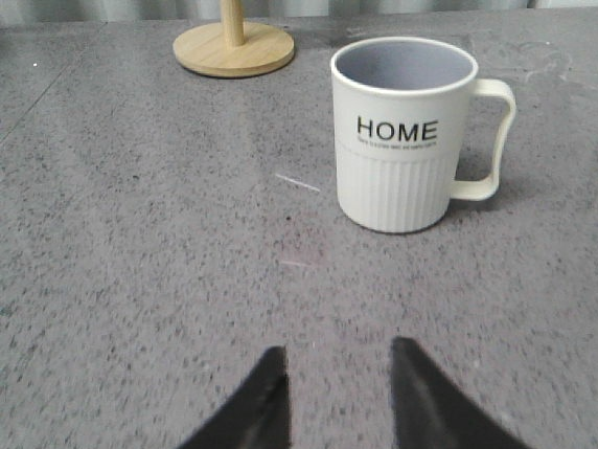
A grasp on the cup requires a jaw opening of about 4 inches.
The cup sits 11 inches from the camera.
